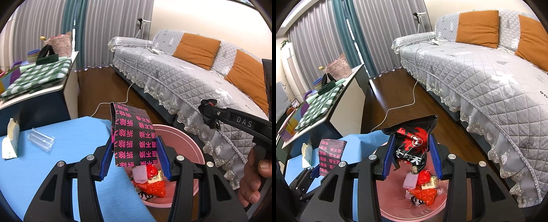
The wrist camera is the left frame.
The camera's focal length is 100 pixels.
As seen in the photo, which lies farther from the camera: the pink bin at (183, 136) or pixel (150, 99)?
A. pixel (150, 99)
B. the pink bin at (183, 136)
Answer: A
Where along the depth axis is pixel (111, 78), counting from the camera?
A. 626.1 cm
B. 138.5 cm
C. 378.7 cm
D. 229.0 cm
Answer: B
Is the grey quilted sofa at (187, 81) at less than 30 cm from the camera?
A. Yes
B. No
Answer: B
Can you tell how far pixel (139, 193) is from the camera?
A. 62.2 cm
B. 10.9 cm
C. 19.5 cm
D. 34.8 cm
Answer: D
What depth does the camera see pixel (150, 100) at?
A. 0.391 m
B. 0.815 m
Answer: B
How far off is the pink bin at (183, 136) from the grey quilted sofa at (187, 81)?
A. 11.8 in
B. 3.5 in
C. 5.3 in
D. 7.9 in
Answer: A
